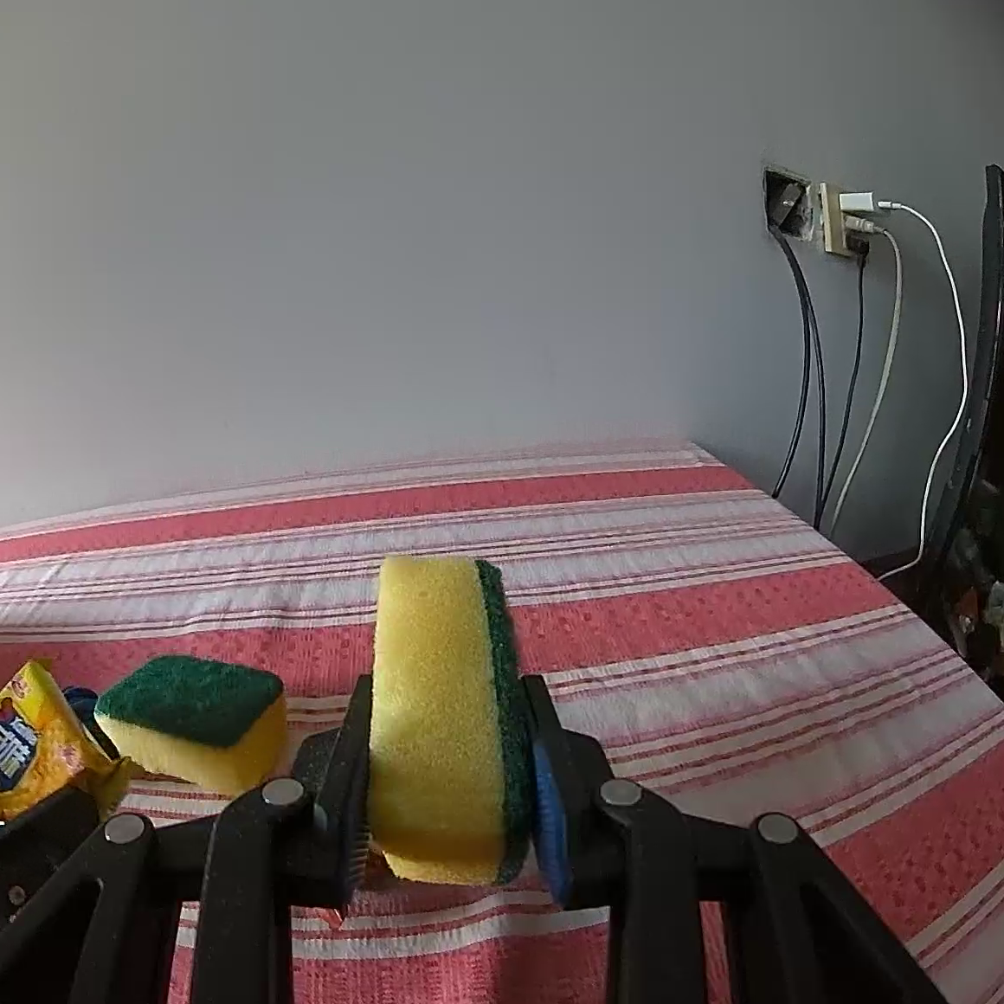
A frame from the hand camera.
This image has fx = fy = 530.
What depth does the camera see the yellow-green sponge located at column 451, row 748 at, in m? A rough figure will do. Number only.
Answer: 0.10
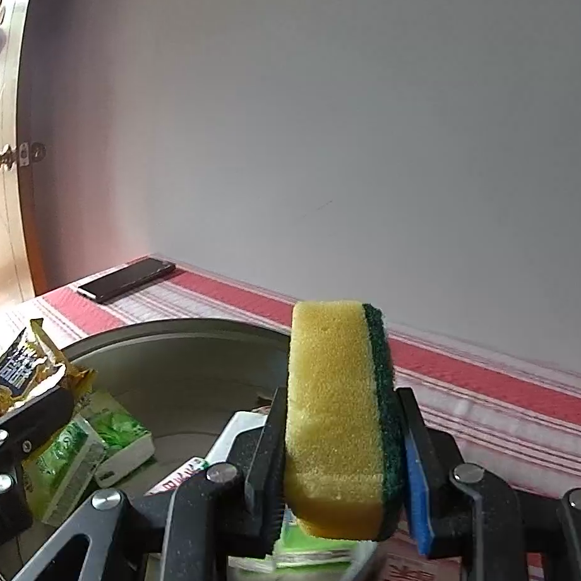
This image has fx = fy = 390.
What depth does the camera see the yellow-green sponge located at column 345, row 435 at, in m? A rough figure will do. Number only.
Answer: 0.10
